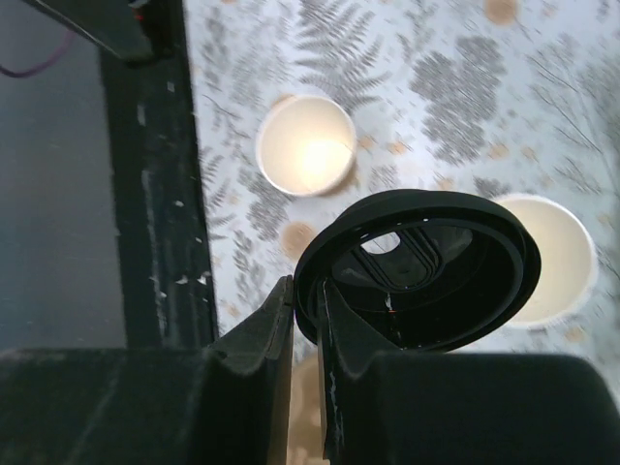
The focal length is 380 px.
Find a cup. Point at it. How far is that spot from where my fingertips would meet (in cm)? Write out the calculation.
Where the fingertips would meet: pixel (306, 285), depth ≈ 14.9 cm
Cup: pixel (569, 263), depth ≈ 25.3 cm
Forward = object depth − fingertip depth = 25.3 − 14.9 = 10.4 cm
Right of the fingertips ≈ 17.5 cm
Down from the fingertips ≈ -0.1 cm
Distance = √(forward² + right² + down²) = √(10.4² + 17.5² + (-0.1)²) = 20.4 cm
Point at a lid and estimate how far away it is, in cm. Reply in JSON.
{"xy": [459, 268], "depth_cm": 16.4}
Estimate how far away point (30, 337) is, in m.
0.519
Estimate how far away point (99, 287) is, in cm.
48.9
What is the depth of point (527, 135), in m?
0.361
